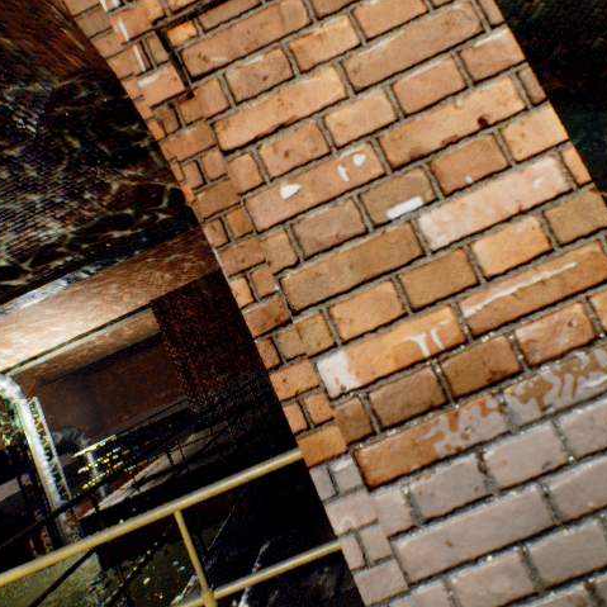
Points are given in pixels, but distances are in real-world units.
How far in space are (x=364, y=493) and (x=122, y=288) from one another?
1072 cm

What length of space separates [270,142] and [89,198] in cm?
577

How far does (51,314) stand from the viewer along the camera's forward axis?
34.0 feet

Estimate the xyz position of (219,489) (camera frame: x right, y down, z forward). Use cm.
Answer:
(-34, 75, 169)

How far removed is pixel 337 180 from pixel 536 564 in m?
0.83

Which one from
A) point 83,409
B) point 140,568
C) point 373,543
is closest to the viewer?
point 373,543

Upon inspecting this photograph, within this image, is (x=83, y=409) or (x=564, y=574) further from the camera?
(x=83, y=409)

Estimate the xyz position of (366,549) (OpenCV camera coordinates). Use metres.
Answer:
(0.17, 0.64, 1.09)

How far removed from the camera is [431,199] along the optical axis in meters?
0.81

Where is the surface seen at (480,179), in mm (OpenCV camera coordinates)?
(360, -253, 804)

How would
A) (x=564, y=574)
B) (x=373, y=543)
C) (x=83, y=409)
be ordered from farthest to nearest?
(x=83, y=409), (x=373, y=543), (x=564, y=574)

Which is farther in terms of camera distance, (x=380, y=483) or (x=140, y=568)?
(x=140, y=568)

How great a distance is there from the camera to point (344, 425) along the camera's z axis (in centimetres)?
82

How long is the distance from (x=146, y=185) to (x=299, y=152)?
5.71 meters

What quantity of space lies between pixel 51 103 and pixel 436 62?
4.10 metres

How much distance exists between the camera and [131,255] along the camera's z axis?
7329 mm

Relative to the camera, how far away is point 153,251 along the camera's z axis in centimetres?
894

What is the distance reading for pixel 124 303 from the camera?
1151cm

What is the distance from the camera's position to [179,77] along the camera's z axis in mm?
1149

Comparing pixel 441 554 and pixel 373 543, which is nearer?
pixel 441 554

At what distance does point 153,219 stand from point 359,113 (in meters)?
6.48

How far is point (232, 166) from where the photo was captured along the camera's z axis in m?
0.86

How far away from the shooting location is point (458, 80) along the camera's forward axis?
2.67 ft
